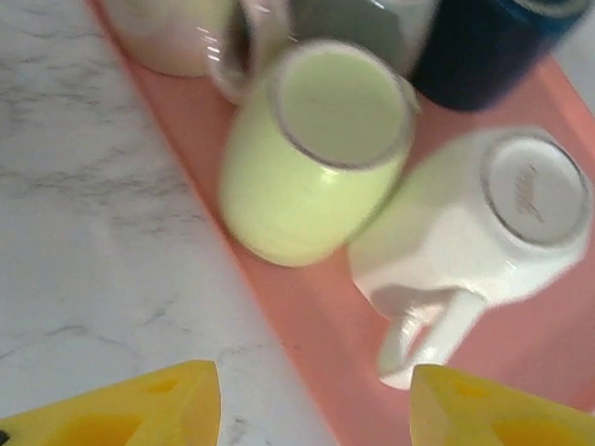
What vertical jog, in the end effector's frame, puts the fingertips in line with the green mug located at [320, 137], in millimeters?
Up 17 mm.
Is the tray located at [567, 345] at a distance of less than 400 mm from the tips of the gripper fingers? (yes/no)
Yes.
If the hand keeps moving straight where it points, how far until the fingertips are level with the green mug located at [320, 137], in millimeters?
105 mm.
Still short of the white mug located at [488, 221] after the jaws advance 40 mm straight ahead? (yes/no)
Yes.
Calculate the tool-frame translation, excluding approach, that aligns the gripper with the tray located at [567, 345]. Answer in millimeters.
Right 154 mm / down 131 mm.
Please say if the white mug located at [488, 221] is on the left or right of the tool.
Right.
